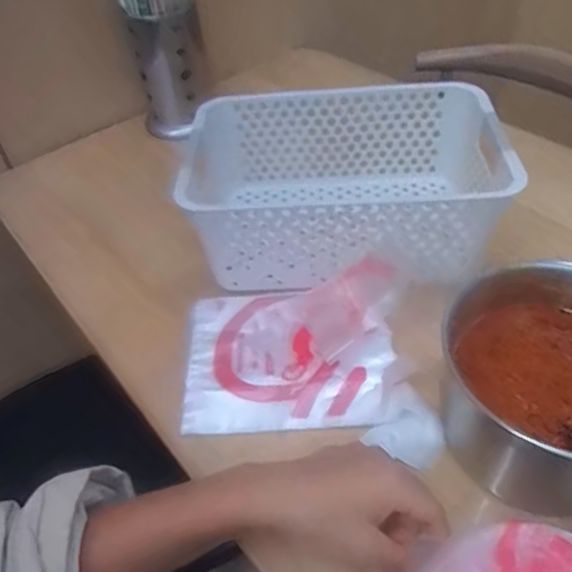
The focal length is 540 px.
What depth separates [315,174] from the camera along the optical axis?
0.647 m

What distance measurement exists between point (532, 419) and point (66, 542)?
0.989 feet

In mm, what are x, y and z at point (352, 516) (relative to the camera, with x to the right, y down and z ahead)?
(41, 141, 327)

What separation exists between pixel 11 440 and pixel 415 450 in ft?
2.212

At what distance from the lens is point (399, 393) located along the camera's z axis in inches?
17.17

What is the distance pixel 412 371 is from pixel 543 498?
129mm

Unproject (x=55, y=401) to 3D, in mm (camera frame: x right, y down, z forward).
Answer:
(-365, 183, 849)

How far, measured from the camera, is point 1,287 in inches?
29.00

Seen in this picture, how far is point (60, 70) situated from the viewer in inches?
29.97

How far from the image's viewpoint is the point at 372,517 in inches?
12.96

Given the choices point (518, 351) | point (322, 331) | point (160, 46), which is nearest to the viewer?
point (518, 351)

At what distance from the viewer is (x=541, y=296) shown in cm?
42.7

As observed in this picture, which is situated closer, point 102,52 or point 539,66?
point 102,52

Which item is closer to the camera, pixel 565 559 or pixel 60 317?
pixel 565 559

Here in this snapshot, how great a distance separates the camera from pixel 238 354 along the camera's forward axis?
0.487 metres

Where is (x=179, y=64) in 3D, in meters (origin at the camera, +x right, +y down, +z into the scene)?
(-0.140, -0.292, 0.708)

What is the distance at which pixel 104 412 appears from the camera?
0.874m

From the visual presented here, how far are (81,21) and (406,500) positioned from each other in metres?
0.690

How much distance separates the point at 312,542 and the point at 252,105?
0.447 m

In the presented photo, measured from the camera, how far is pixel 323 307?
1.576 ft

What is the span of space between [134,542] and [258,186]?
1.429 feet

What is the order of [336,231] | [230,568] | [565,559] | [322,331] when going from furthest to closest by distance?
[230,568]
[336,231]
[322,331]
[565,559]

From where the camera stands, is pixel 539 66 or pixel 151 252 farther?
pixel 539 66
